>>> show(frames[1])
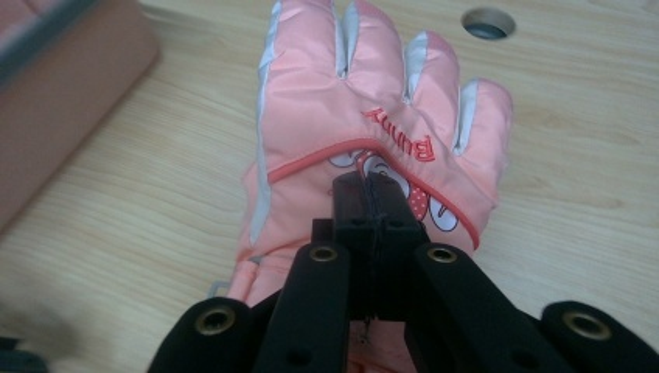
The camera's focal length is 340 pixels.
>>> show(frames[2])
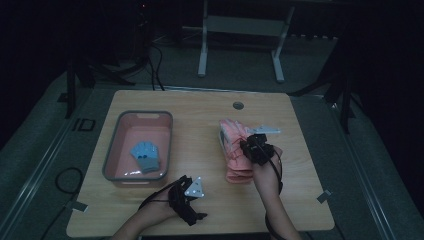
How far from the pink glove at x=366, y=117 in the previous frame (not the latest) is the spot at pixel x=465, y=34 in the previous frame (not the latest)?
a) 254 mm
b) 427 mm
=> a
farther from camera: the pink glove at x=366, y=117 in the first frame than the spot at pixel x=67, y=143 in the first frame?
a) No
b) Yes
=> a
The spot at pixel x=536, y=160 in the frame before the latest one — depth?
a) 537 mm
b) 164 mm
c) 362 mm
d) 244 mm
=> d
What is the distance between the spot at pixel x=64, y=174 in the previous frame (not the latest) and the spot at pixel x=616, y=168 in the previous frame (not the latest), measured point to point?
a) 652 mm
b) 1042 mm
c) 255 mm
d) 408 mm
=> d
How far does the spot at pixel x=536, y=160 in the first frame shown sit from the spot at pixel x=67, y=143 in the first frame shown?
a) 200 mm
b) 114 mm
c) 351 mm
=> c
